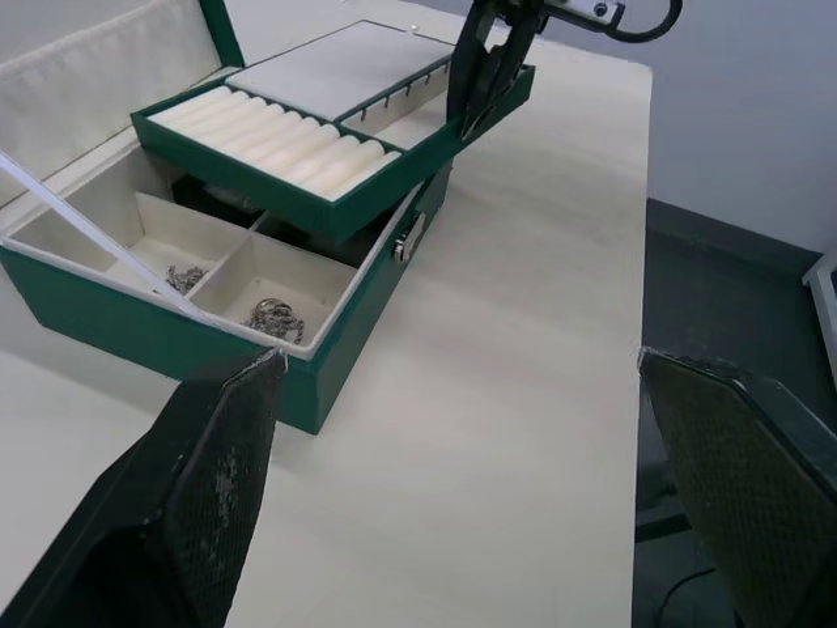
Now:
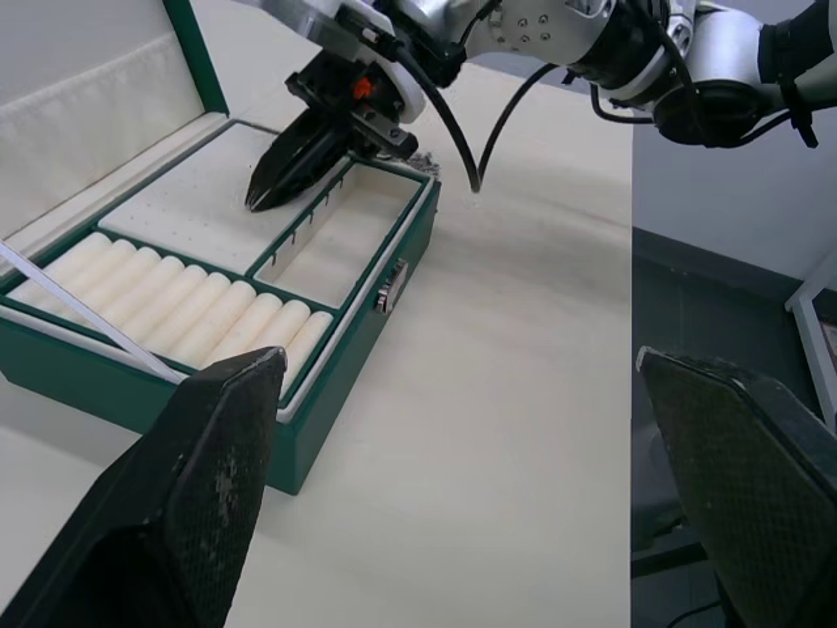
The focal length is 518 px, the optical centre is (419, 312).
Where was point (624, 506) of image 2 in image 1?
[635, 451]
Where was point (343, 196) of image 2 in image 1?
hidden
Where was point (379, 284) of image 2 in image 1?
[397, 233]
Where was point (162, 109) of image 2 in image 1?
[181, 62]
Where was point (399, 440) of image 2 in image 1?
[416, 385]
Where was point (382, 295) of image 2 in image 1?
[399, 244]
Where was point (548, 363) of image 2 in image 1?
[562, 315]
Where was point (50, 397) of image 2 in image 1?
[80, 339]
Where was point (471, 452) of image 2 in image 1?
[486, 397]
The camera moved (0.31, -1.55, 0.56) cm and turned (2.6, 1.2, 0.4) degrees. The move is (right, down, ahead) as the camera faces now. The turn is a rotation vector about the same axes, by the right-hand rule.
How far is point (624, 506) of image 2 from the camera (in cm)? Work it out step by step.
Same point in image 1: (635, 451)
Lens distortion: small
With the camera's turn undone = (635, 451) rotated by (-2.6, -1.2, -0.4) degrees = (626, 474)
Shift in y = 474 − 506 = -32 px
Pixels from centre = 474 − 312 = 162 px
Depth = (focal length × move down − pixels from centre × move ahead) ÷ shift = (518 × (-1.55) − 162 × 0.56) ÷ (-32) = (-802.9 − 90.72) ÷ (-32) = -893.62 ÷ (-32) = 27.9 cm
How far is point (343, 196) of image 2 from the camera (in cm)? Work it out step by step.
Same point in image 1: hidden, so can't triangulate
Depth ≈ 35.6 cm
